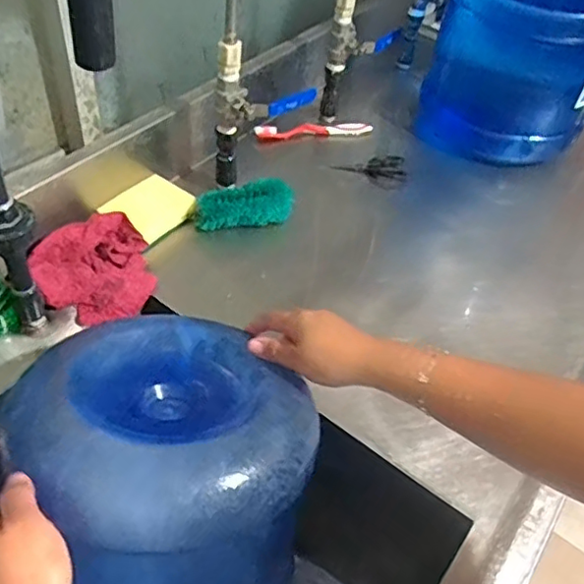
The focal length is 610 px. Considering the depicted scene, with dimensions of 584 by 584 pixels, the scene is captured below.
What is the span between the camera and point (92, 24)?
0.924 feet

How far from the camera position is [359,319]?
0.72 m

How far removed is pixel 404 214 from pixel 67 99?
0.48 metres

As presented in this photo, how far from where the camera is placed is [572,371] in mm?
683

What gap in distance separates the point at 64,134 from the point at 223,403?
0.49 meters

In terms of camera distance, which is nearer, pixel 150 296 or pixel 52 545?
pixel 52 545

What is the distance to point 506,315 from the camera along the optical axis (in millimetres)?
757

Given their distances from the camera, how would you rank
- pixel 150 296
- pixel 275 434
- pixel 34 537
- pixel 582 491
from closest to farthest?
pixel 34 537 → pixel 582 491 → pixel 275 434 → pixel 150 296

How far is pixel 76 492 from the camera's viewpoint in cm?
41.9

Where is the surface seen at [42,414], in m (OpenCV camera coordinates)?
(-0.183, 0.090, 0.448)

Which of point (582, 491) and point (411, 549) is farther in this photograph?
point (411, 549)

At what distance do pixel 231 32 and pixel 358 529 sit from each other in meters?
0.63

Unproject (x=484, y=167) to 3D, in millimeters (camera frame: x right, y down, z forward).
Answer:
(294, -191, 937)

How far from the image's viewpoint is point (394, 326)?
71.2cm

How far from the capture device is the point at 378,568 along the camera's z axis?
2.617 feet

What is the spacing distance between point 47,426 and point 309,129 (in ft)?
2.11

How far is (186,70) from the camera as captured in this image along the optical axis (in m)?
0.88

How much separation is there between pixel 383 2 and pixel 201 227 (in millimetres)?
679

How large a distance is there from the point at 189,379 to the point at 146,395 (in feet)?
0.14

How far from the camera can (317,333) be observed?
51.2cm

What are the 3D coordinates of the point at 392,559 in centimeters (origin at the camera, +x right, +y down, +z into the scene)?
(12.9, 34.4, 78.5)

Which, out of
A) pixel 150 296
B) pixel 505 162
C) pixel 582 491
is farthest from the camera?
pixel 505 162
